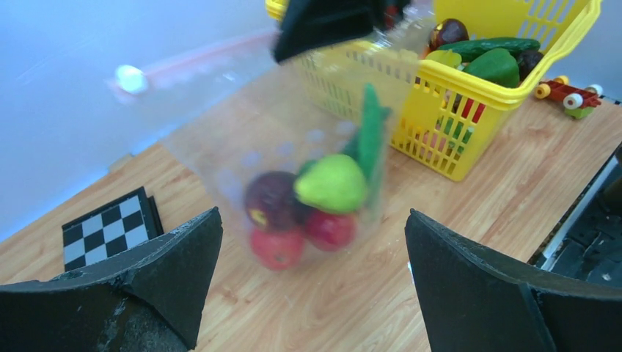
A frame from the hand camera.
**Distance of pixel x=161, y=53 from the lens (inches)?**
25.7 in.

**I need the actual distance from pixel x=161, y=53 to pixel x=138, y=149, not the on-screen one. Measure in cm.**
22.6 cm.

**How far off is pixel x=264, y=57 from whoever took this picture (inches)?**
9.9 in.

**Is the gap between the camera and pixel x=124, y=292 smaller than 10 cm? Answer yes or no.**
Yes.

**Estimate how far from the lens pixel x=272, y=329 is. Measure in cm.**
47.0 cm.

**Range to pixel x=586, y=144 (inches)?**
22.9 in.

